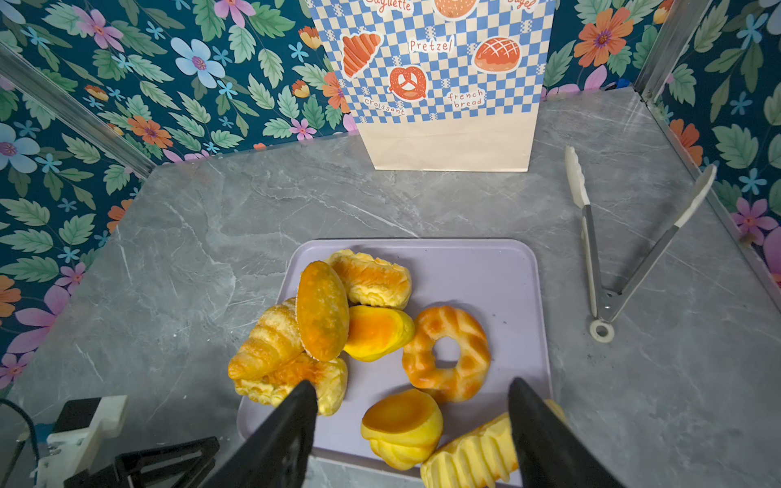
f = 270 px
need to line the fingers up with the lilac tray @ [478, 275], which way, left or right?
Right
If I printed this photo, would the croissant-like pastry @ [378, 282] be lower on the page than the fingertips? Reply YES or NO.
NO
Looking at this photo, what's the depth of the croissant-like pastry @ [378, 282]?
36.4 centimetres
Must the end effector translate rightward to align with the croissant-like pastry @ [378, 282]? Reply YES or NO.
NO
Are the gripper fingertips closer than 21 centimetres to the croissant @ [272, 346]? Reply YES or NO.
NO
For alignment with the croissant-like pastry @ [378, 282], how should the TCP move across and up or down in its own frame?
3.6 centimetres to the left, 12.8 centimetres down
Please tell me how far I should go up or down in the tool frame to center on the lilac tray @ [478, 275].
13.3 centimetres down
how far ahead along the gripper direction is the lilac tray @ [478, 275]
25.9 centimetres
